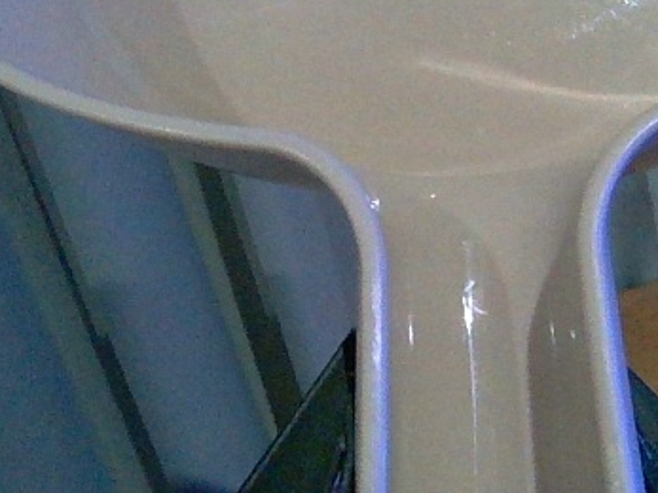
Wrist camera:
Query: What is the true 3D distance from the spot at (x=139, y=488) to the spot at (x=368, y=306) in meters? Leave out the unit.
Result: 0.750
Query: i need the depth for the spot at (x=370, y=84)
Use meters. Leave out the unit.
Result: 0.161
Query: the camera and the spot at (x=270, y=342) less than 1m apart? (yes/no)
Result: Yes.
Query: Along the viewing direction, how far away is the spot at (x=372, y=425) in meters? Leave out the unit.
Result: 0.078
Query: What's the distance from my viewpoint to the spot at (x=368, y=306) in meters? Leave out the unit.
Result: 0.082
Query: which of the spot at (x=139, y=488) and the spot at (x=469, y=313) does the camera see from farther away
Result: spot at (x=139, y=488)
